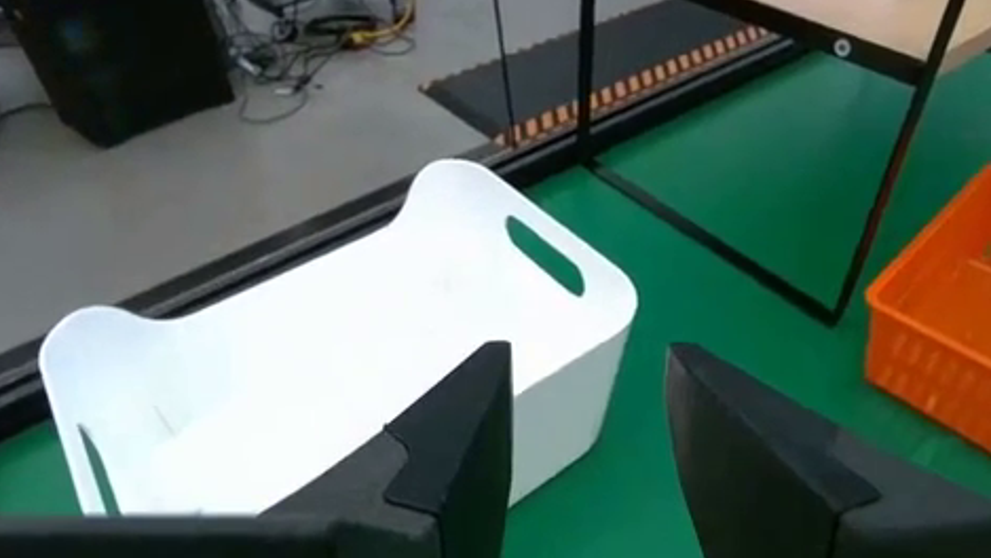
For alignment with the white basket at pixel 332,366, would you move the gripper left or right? left
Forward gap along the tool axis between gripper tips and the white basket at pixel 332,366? approx. 20.0cm
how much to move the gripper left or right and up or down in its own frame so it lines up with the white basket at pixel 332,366 10.6cm to the left, then 11.0cm down
